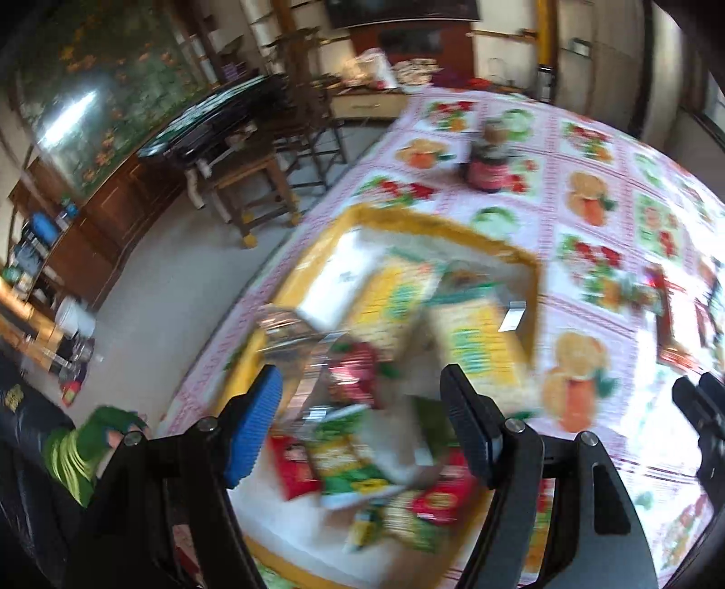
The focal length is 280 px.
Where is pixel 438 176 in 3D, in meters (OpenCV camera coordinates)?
(0.099, -0.156, 0.319)

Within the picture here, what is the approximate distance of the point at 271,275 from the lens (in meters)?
0.280

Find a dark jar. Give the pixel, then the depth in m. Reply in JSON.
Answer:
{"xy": [489, 163], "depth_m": 0.258}

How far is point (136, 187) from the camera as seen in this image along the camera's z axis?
1751 mm

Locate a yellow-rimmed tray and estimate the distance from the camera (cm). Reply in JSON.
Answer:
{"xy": [521, 258], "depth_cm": 20.3}

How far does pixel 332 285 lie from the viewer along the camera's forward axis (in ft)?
0.818

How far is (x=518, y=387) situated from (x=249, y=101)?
5.489 feet

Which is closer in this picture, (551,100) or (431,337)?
(431,337)

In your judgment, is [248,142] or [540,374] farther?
[248,142]

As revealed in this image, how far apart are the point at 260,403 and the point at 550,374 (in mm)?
208

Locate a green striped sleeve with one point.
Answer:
(72, 455)

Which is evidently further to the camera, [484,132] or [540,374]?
[484,132]

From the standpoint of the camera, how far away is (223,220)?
1642mm

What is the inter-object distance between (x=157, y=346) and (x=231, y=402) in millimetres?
1560

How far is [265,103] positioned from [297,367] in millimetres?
1656

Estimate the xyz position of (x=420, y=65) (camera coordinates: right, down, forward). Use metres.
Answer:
(0.468, -1.814, 1.562)

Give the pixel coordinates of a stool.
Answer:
[244, 181]

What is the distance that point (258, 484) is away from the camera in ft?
0.573

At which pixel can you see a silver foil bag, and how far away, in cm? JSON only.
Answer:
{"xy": [299, 335], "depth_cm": 17.4}

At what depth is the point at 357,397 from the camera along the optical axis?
0.183 m

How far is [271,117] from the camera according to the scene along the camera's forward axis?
1327 mm

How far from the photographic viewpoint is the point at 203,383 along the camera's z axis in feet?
0.748
